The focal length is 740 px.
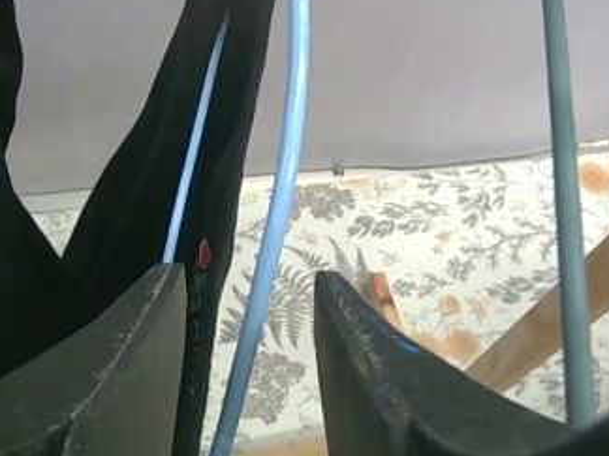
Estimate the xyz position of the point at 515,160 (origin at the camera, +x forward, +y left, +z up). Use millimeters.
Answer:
(776, -218, 71)

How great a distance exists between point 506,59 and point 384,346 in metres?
0.60

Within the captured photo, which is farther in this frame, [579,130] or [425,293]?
[579,130]

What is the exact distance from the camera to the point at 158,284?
129 millimetres

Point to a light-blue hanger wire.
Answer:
[297, 113]

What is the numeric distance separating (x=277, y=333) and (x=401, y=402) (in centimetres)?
54.8

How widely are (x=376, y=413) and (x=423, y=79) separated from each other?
0.60 metres

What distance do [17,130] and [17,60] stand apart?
32.1cm

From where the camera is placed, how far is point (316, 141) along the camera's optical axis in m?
0.70

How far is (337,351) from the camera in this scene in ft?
0.33

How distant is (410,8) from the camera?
1.877 ft

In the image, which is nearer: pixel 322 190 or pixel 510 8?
pixel 510 8

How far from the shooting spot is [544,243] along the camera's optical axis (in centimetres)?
72.7

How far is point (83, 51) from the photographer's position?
1.753 feet

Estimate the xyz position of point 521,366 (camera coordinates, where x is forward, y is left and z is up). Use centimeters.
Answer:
(44.0, -12.5, -8.0)

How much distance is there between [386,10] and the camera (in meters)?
0.57

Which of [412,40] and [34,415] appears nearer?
[34,415]

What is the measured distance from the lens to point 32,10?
1.610 feet
